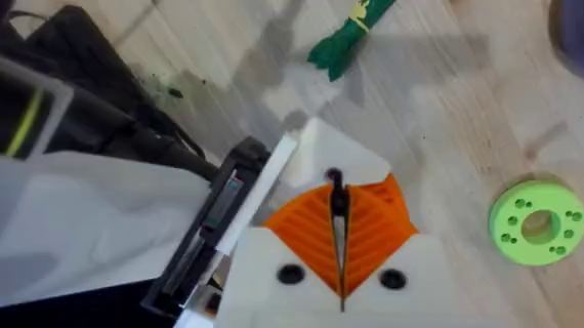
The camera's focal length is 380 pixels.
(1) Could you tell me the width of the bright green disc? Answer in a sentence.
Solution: That'd be about 87 mm.
